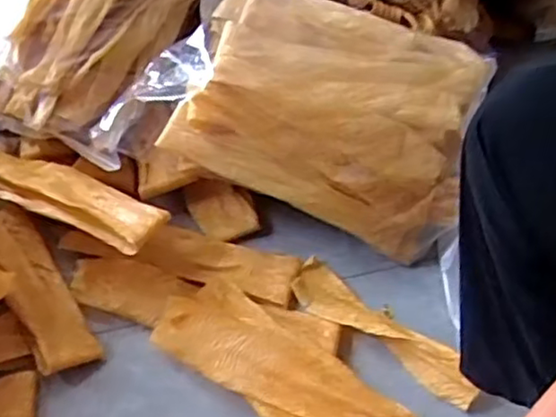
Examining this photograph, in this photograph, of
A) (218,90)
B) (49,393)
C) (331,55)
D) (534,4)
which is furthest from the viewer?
(534,4)

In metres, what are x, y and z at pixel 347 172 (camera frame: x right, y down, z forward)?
(0.088, -0.046, 0.856)

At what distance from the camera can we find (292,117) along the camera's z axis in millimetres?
850

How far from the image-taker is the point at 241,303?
84.0cm

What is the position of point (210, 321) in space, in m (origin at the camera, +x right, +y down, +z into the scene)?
(-0.081, 0.134, 0.804)

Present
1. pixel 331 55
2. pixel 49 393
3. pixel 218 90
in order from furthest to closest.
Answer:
1. pixel 331 55
2. pixel 218 90
3. pixel 49 393

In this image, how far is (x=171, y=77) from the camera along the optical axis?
2.876 feet

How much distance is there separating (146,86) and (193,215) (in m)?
0.192

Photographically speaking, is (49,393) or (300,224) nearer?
(49,393)

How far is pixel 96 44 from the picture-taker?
908 millimetres

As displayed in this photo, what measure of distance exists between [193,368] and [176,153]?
27.2cm

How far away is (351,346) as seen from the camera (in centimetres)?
84.6

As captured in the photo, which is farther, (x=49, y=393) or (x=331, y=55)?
(x=331, y=55)

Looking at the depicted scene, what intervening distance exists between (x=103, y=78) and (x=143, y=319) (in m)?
0.338

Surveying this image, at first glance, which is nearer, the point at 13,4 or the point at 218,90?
the point at 218,90

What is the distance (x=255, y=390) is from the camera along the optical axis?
764 millimetres

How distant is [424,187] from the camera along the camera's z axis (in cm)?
85.7

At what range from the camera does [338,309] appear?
86.1 centimetres

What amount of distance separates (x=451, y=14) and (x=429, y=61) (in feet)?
0.817

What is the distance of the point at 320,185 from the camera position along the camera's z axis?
86.1 cm

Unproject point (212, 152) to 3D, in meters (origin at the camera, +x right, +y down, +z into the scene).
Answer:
(-0.084, -0.072, 0.866)

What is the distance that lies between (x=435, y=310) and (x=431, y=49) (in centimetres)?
36.1

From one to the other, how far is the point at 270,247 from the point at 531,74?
1.572 feet
